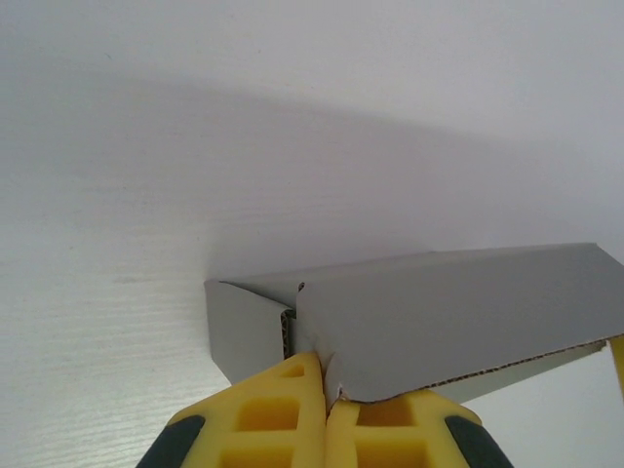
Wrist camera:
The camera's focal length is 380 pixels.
[INFO] estimated depth of the folded side panel near (448, 322): 9.1 cm
[INFO] camera range to the surface at (435, 18): 25.0 cm
[INFO] the folded side panel near (448, 322) ↔ the surface at (159, 300) distance: 13.4 cm
[INFO] straight-line distance the surface at (435, 18) to the surface at (94, 156): 22.5 cm
[INFO] more remote of the surface at (94, 156) and the surface at (423, 135): the surface at (423, 135)
